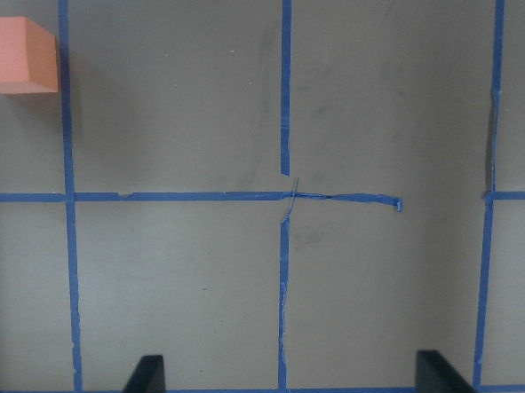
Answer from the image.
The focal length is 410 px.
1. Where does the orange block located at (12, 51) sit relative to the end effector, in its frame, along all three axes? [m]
left: 0.250 m, up: 0.190 m and forward: 0.254 m
